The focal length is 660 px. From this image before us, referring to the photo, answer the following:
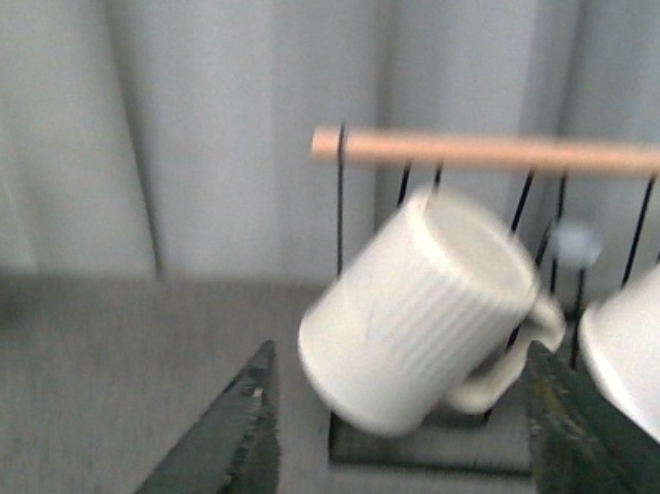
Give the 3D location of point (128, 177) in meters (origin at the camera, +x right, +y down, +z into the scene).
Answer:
(-0.141, -0.049, 0.461)

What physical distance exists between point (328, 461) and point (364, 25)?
0.853ft

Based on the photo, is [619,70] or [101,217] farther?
[101,217]

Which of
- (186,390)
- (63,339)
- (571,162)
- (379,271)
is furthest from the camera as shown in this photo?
(63,339)

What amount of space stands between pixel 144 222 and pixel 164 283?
55 millimetres

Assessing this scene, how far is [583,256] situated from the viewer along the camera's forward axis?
291 mm

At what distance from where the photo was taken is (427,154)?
329mm

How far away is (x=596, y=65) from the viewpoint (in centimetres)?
43.4

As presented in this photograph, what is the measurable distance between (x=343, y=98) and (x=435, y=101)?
65 mm

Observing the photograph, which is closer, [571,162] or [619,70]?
[571,162]

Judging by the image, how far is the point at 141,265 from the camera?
51.1 centimetres

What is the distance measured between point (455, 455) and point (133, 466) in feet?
0.602

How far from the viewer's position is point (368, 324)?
30.1 cm

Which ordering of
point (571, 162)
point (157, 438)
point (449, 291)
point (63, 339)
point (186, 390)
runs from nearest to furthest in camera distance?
point (449, 291) → point (571, 162) → point (157, 438) → point (186, 390) → point (63, 339)

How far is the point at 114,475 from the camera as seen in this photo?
0.377m

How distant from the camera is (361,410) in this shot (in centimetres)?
31.6

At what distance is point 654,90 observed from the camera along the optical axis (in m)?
0.424

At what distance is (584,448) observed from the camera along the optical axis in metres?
0.080

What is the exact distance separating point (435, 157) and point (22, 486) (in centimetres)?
28.9

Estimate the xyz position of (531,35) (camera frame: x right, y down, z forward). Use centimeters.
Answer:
(12.1, -12.7, 38.7)

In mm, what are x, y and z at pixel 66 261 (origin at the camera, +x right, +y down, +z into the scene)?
(-203, 11, 511)

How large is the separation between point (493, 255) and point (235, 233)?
23.5 centimetres

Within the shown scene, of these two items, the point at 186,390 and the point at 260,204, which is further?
the point at 260,204
